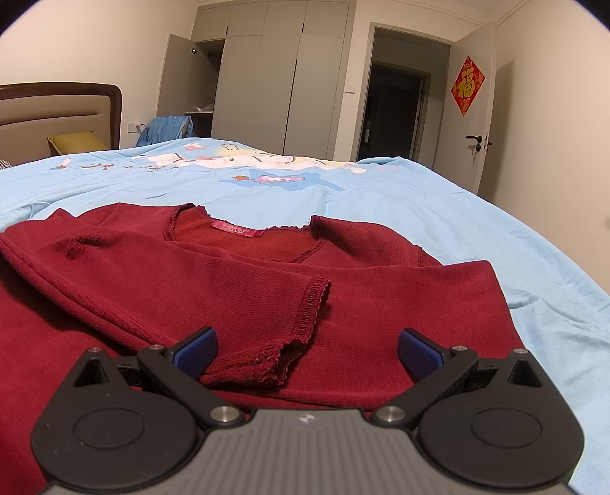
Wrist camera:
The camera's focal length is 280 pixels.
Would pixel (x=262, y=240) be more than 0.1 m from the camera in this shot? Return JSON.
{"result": true}
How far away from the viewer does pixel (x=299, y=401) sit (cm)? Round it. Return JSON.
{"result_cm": 10}
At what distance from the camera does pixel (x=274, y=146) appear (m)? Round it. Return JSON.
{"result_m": 2.64}
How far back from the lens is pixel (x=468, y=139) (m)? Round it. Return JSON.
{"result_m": 1.82}
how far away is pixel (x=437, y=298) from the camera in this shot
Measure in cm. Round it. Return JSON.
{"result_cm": 17}
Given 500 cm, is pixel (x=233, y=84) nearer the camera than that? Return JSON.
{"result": true}
